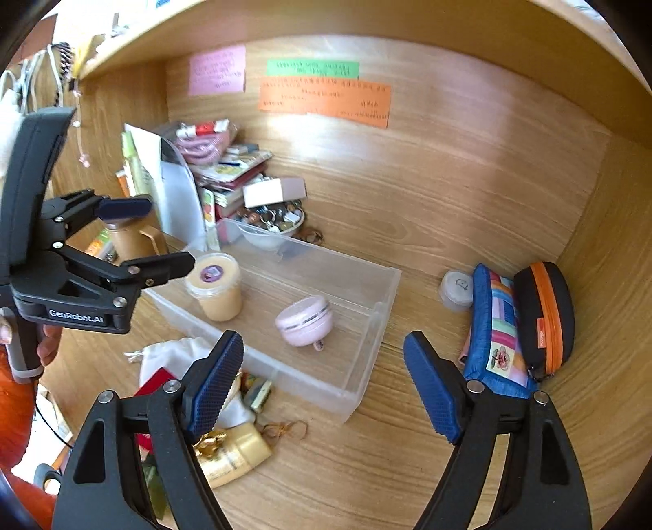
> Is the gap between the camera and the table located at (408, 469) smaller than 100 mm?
No
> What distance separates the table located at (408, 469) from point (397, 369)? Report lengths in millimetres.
Approximately 120 mm
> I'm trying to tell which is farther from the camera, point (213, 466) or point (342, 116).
Point (342, 116)
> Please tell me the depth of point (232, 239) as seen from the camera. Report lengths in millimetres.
Approximately 366 mm
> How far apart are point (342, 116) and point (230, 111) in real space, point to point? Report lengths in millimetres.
Approximately 208 mm
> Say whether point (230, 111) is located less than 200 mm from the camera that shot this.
No
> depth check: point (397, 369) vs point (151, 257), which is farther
Point (397, 369)
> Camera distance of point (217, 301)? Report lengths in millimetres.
Approximately 261 mm
